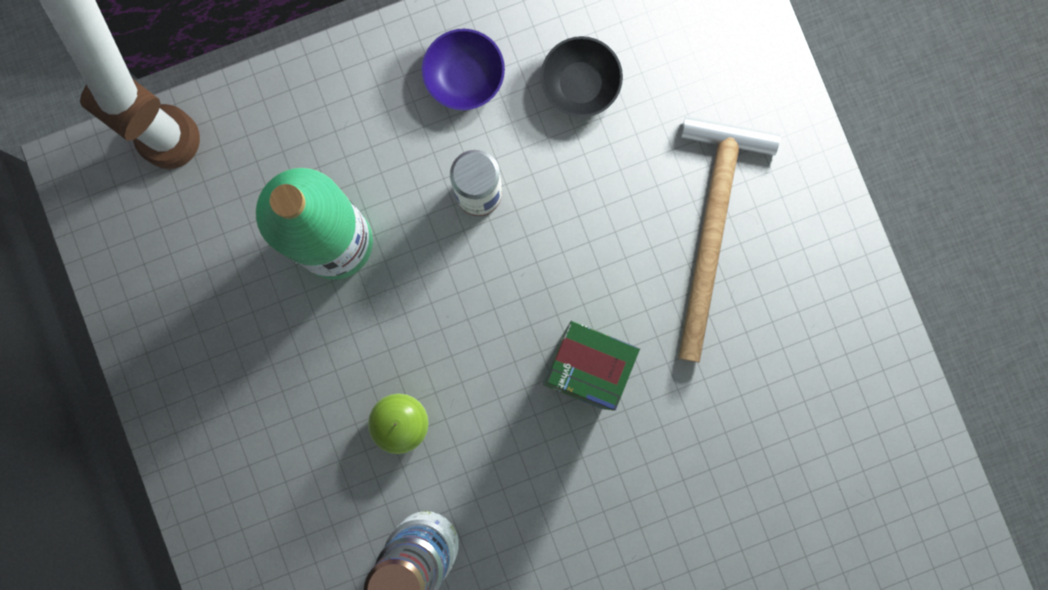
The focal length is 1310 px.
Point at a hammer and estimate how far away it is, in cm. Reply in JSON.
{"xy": [715, 215], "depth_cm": 148.6}
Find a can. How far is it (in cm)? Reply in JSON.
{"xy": [476, 182], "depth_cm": 137.9}
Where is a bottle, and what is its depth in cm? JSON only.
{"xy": [313, 224], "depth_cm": 124.0}
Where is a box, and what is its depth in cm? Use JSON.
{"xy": [591, 366], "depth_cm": 128.2}
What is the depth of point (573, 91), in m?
1.519
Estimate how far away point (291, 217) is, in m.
1.207
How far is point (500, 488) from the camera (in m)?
1.486
